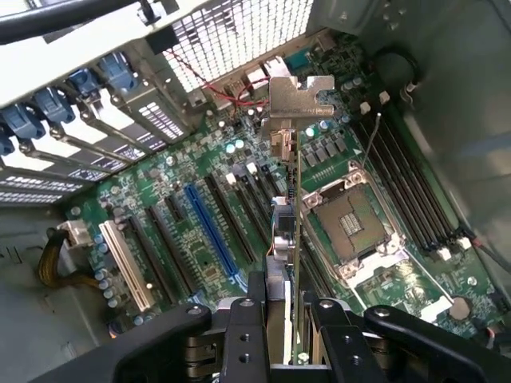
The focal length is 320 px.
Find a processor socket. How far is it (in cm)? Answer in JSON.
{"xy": [350, 227], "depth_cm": 28.8}
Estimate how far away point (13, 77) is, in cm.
14.3
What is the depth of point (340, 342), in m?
0.08
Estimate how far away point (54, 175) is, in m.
0.23
